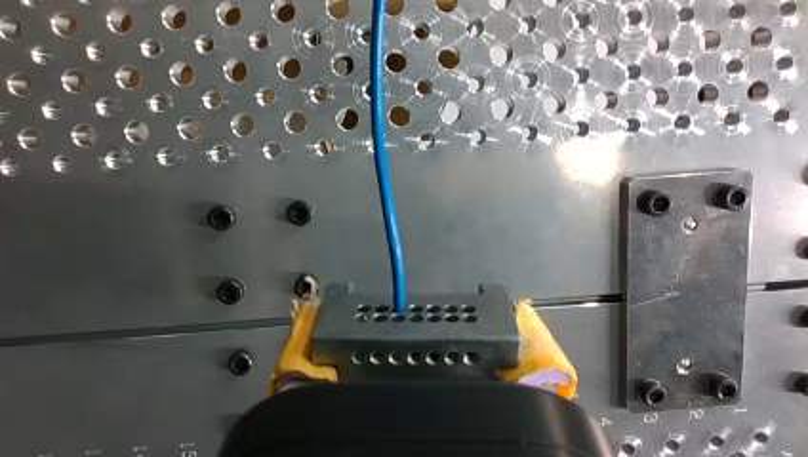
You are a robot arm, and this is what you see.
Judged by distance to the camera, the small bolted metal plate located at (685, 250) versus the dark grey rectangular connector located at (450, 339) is farther.
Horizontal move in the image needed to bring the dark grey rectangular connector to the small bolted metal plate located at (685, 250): right.
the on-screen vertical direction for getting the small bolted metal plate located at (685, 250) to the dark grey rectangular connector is down
